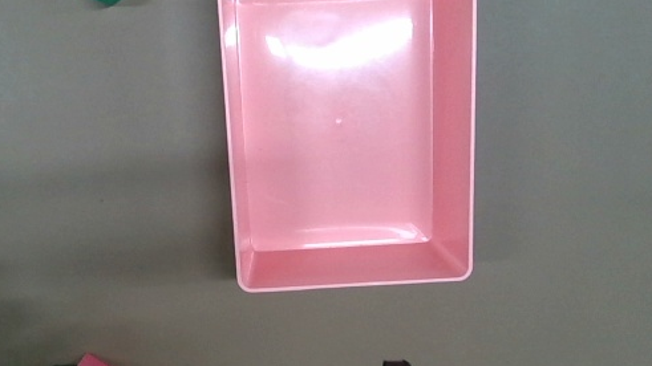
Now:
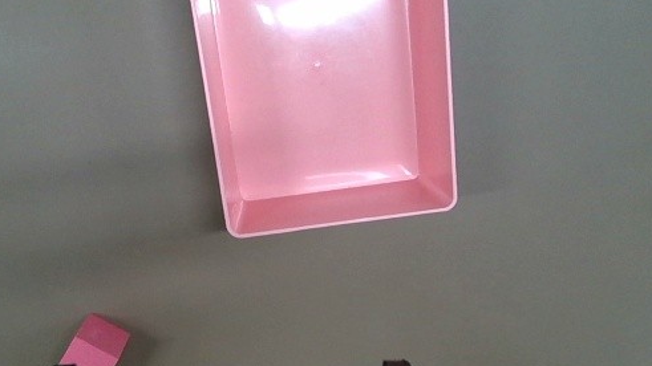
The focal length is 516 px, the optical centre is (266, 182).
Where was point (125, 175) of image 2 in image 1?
[136, 216]
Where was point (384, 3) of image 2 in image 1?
[409, 66]
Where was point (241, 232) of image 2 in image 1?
[250, 286]
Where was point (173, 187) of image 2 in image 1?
[184, 232]
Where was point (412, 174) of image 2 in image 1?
[425, 237]
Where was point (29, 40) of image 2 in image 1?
[54, 75]
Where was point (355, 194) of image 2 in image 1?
[367, 253]
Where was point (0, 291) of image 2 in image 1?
out of view
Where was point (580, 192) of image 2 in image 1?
[593, 267]
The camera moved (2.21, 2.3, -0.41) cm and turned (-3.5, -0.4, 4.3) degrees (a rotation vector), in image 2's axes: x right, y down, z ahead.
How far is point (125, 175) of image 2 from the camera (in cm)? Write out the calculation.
Same point in image 1: (136, 216)
Lens distortion: small
Corrected for the turn = (136, 216) rotated by (3.5, 0.4, -4.3) degrees = (142, 194)
Shift in y = 194 - 175 = 19 px
Pixels from centre = 194 - 182 = 12 px
Depth = (focal length · move down - pixels from centre · move ahead) / shift = (516 · 2.3 - 12 · (-0.41)) / 19 = (1186.8 - (-4.92)) / 19 = 1191.72 / 19 = 62.7 cm
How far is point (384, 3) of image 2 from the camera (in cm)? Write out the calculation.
Same point in image 1: (409, 66)
Lens distortion: small
Corrected for the turn = (409, 66) rotated by (3.5, 0.4, -4.3) degrees = (405, 21)
Shift in x = 405 - 384 = 21 px
Pixels from centre = 405 - 266 = 139 px
Depth = (focal length · move right - pixels from centre · move ahead) / shift = (516 · 2.21 - 139 · (-0.41)) / 21 = (1140.36 - (-56.99)) / 21 = 1197.35 / 21 = 57.0 cm
